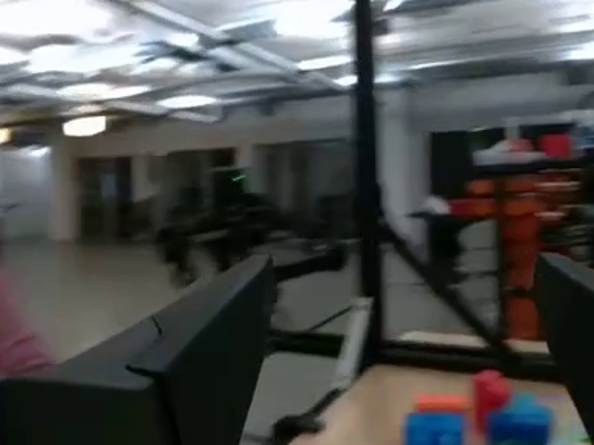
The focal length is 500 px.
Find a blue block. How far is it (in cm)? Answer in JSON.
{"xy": [434, 430], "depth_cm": 51.9}
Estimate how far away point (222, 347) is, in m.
0.08
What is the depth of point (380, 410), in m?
0.64
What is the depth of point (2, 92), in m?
4.82
